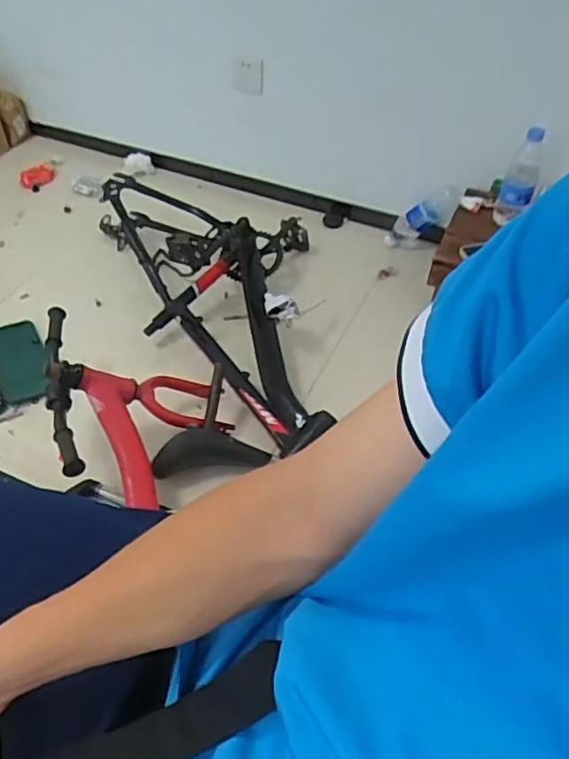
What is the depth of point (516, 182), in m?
1.266
